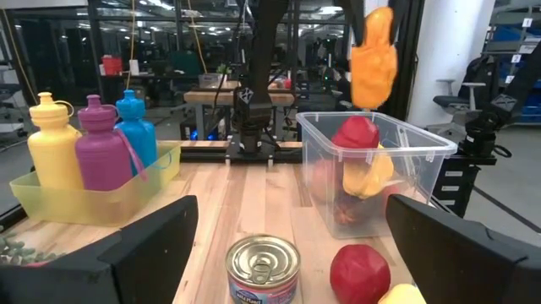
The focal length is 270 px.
- If an object at the centre and the fruit at <359, 266> were listed from right to left, would the fruit at <359, 266> be listed before or after the centre object?
- before
- Suppose the image is mirrored so that its left and right trade places. Is the fruit at <359, 266> then on the left or right side?
- left
